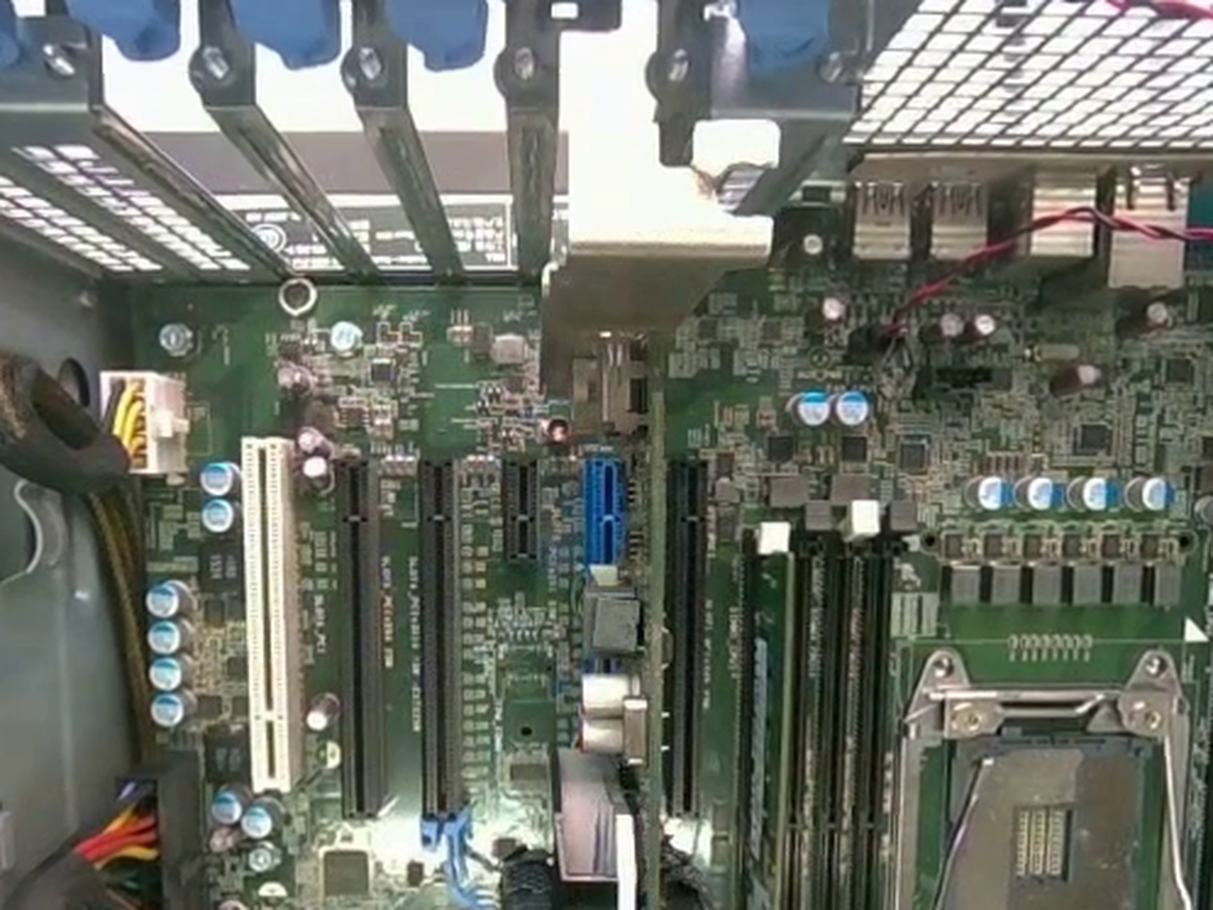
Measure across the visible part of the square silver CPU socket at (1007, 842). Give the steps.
Actual size ~ 7.6 cm
Edges: (894, 842), (1180, 842)
Apparent size = 1180 - 894 = 286 px
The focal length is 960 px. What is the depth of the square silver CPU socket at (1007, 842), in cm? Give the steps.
Depth = focal length * actual size / apparent size = 960 * 7.6 / 286 = 25.5 cm
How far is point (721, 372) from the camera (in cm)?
23.8
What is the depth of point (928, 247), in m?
0.223
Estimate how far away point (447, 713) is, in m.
0.244
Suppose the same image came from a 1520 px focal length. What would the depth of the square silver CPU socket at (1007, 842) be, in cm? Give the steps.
Depth = focal length * actual size / apparent size = 1520 * 7.6 / 286 = 40.4 cm
